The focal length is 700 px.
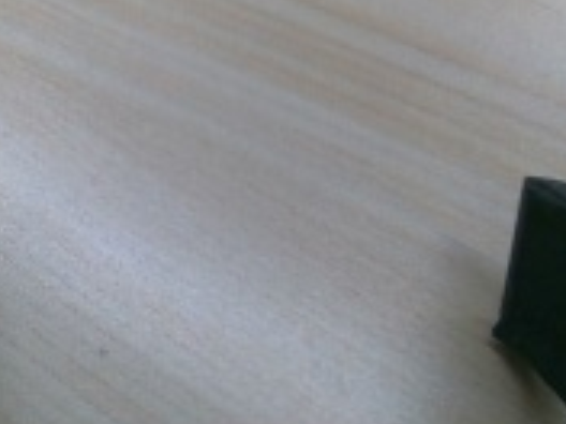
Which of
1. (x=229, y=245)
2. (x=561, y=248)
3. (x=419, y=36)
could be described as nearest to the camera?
(x=561, y=248)

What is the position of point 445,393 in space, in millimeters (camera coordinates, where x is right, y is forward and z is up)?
(22, 104, -25)

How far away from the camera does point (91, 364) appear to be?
9.7 cm

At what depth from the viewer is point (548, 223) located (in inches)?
3.49

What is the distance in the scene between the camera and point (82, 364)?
0.10 m

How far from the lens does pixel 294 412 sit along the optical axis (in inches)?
3.92

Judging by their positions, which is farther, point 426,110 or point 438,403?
point 426,110

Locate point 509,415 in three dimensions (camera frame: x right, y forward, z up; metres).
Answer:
(0.030, 0.104, -0.028)

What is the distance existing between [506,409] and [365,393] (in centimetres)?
1.9

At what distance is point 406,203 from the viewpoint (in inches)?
4.58

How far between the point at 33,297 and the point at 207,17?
60 millimetres

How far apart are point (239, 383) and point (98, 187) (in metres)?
0.04

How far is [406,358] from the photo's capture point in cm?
10.6

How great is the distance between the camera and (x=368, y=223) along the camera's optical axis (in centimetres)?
11.4

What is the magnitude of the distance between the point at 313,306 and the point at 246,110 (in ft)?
0.12

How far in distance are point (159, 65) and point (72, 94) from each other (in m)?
0.02

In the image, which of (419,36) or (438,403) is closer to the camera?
(438,403)

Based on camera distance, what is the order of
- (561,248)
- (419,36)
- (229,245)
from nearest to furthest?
(561,248)
(229,245)
(419,36)

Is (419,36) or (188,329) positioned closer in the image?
(188,329)

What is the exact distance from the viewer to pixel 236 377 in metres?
0.10

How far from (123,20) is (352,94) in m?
0.04

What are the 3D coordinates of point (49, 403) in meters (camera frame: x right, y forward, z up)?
(-0.032, 0.094, -0.027)

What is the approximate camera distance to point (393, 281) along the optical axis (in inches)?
4.34
